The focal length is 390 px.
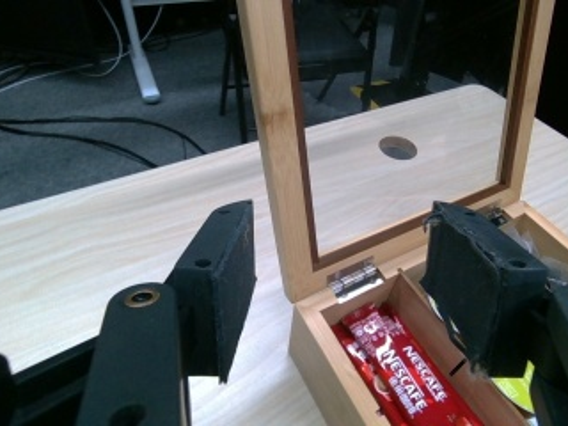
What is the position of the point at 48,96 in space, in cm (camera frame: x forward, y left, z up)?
(164.7, 96.5, 47.9)

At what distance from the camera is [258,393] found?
0.281m

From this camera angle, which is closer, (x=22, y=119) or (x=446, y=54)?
(x=446, y=54)

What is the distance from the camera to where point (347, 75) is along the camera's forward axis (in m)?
0.212

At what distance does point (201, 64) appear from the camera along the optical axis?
6.272 feet

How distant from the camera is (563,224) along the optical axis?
408 mm

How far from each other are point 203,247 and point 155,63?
203.8 centimetres

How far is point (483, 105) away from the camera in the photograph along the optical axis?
27.5cm

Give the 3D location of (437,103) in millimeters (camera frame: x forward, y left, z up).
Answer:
(255, -105, 74)

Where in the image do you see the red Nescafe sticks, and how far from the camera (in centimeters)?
[400, 368], 23.7 centimeters

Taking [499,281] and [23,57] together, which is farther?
[23,57]

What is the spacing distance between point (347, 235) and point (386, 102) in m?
0.089

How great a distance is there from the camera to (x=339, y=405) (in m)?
0.230

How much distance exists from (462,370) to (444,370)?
1.7 centimetres

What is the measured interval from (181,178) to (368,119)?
0.260 meters

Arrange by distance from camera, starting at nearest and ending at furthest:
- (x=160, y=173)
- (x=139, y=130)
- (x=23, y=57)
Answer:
(x=160, y=173) → (x=139, y=130) → (x=23, y=57)

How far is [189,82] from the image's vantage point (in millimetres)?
1789

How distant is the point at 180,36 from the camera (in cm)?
211.5
